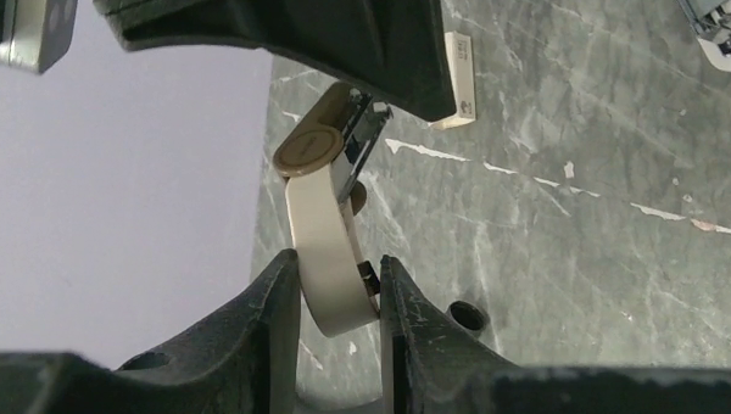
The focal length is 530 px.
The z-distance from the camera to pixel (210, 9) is 15.9 cm.
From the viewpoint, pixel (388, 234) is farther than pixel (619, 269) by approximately 16.7 cm.
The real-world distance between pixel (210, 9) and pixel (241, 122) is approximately 49.5 cm.
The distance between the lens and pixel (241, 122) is 64.1 cm.
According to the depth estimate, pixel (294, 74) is 57.8 cm from the camera.
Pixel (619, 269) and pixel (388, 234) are 19.5 cm apart.
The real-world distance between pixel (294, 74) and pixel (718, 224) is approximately 45.8 cm.
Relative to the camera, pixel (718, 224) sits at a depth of 20.5 cm.
